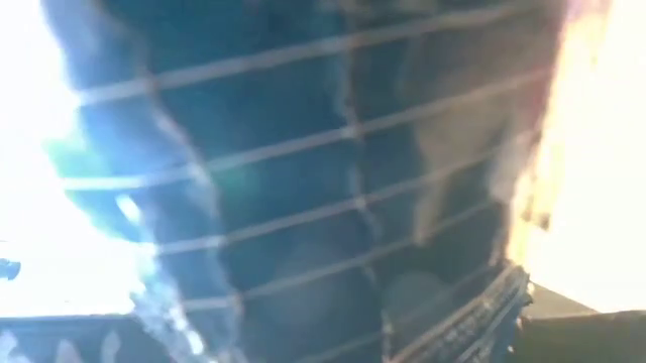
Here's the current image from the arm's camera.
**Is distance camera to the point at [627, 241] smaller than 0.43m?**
Yes

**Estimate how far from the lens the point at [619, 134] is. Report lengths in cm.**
Approx. 25cm

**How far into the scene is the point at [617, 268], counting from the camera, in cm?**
Approx. 22cm

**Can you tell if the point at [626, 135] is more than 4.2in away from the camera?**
Yes

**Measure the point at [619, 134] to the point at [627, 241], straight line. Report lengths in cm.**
Approx. 8cm

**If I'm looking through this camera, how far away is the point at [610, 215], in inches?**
Approx. 9in

